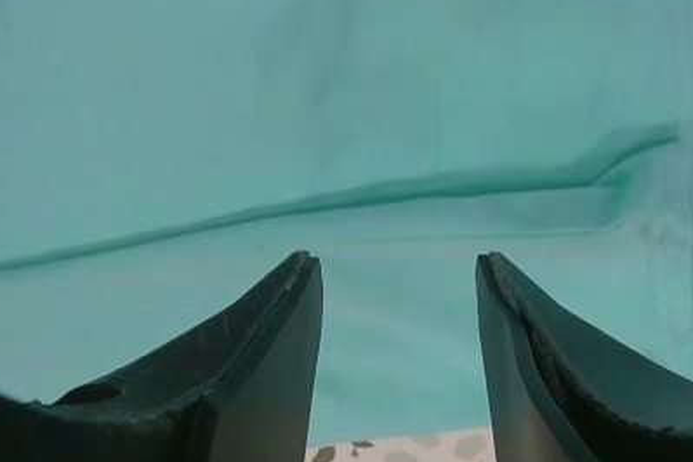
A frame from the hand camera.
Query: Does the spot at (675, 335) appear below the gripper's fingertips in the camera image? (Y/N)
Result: Y
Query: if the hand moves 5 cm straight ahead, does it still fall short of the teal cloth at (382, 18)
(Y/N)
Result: Y
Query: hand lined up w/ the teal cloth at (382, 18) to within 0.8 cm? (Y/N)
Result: N
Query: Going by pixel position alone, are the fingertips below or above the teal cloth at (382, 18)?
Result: below
